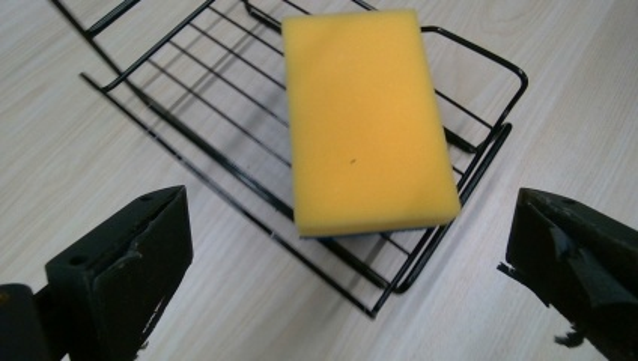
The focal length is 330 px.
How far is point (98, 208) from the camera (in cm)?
20.0
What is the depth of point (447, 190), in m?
0.14
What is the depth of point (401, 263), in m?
0.19
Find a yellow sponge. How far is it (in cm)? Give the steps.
Pixel: (364, 122)
Opposite edges: (291, 128), (440, 116)
Size in pixels = √((440 − 291)² + (128 − 116)²) = 149 px
Actual size ≈ 6.9 cm
Distance = focal length × actual size / size in pixels = 330 × 6.9 / 149 = 15.3 cm
